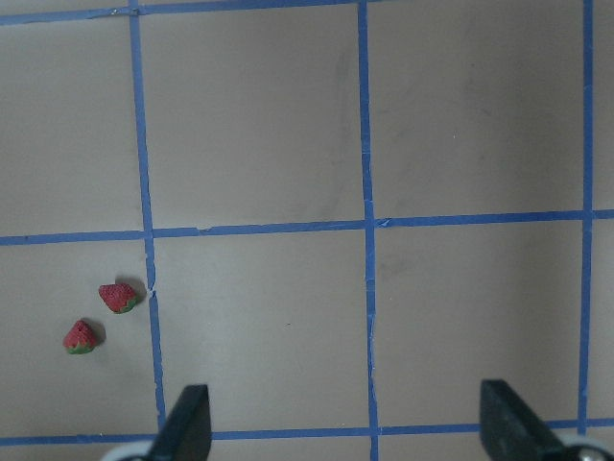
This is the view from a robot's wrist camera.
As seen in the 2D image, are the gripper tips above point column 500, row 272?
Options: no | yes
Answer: no
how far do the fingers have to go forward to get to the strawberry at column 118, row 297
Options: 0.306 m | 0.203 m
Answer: 0.306 m
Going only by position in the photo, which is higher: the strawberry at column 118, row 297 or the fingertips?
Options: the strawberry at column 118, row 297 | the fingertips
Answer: the strawberry at column 118, row 297
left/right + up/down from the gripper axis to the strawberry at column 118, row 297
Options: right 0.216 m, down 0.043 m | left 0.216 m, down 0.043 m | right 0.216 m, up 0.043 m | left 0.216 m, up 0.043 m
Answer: left 0.216 m, down 0.043 m
